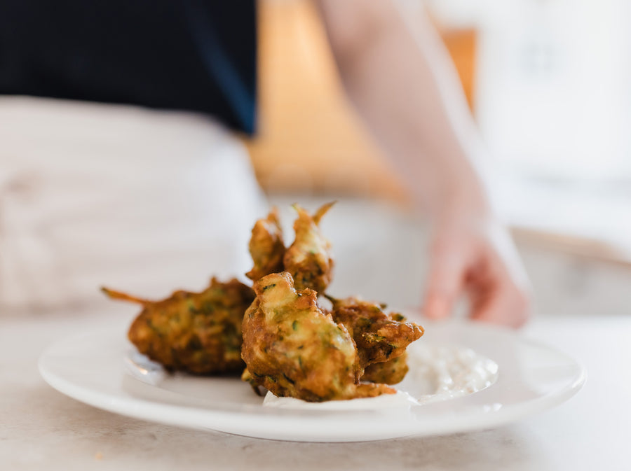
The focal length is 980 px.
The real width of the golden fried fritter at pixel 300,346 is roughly 5 centimeters.
